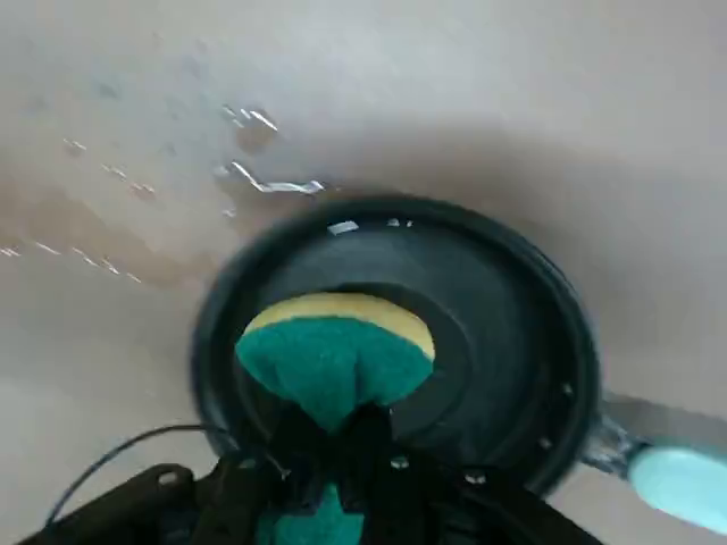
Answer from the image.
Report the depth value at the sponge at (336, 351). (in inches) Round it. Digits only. 5
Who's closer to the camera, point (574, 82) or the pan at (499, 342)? point (574, 82)
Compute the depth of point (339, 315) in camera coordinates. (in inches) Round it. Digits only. 5
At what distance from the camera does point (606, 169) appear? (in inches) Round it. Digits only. 7
